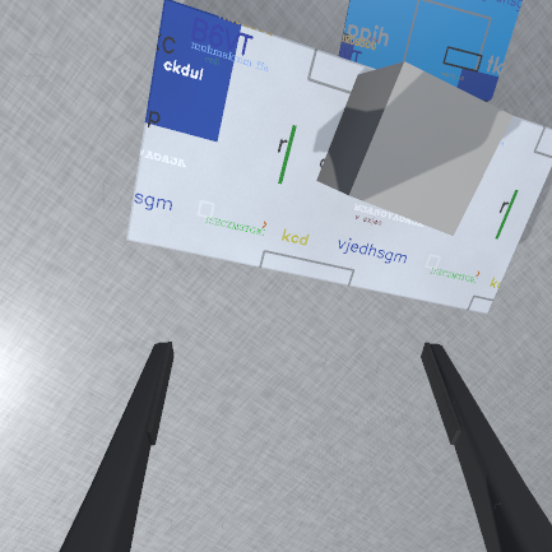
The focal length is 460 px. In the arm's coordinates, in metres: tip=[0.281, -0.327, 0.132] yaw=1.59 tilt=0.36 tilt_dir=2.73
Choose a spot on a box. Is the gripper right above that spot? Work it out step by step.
Box: pixel (267, 159)
Spot straight below the gripper: (251, 251)
Error right in the image ~ 0.001 m
Error up in the image ~ 0.050 m
Image right, in the arm's axes = (cos(yaw), sin(yaw)) = (cos(1.59), sin(1.59)) = (-0.019, 1.000)
Image up, in the arm's axes = (-sin(yaw), cos(yaw)) = (-1.000, -0.019)
Move = error right * image right + error up * image up = 0.001 * (-0.019, 1.000) + 0.050 * (-1.000, -0.019) = (-0.050, 0.000) m
Target = tip + move = (0.281, -0.327) + (-0.050, 0.000) = (0.231, -0.327) m
Distance to move = sqrt((-0.050)**2 + 0.000**2) = 0.050 m
Lined up (within 0.02 m)? 0.050 >= 0.02, so no
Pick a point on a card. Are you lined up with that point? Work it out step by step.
Card: pixel (434, 38)
Spot straight below the gripper: (251, 251)
Error right in the image ~ 0.091 m
Error up in the image ~ 0.103 m
Image right, in the arm's axes = (cos(yaw), sin(yaw)) = (cos(1.59), sin(1.59)) = (-0.019, 1.000)
Image up, in the arm's axes = (-sin(yaw), cos(yaw)) = (-1.000, -0.019)
Move = error right * image right + error up * image up = 0.091 * (-0.019, 1.000) + 0.103 * (-1.000, -0.019) = (-0.105, 0.089) m
Target = tip + move = (0.281, -0.327) + (-0.105, 0.089) = (0.176, -0.238) m
Distance to move = sqrt((-0.105)**2 + 0.089**2) = 0.138 m
Lined up (within 0.02 m)? 0.138 >= 0.02, so no
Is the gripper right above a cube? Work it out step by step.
Cube: pixel (413, 145)
Spot straight below the gripper: (251, 251)
Error right in the image ~ 0.044 m
Error up in the image ~ 0.057 m
Image right, in the arm's axes = (cos(yaw), sin(yaw)) = (cos(1.59), sin(1.59)) = (-0.019, 1.000)
Image up, in the arm's axes = (-sin(yaw), cos(yaw)) = (-1.000, -0.019)
Move = error right * image right + error up * image up = 0.044 * (-0.019, 1.000) + 0.057 * (-1.000, -0.019) = (-0.058, 0.043) m
Target = tip + move = (0.281, -0.327) + (-0.058, 0.043) = (0.223, -0.284) m
Distance to move = sqrt((-0.058)**2 + 0.043**2) = 0.072 m
Lined up (within 0.02 m)? 0.072 >= 0.02, so no
